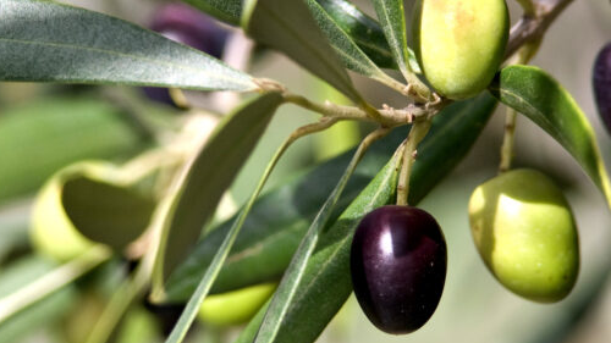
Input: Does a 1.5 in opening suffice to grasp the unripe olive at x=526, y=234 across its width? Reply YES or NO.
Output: YES.
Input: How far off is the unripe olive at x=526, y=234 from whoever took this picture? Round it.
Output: About 8 in.
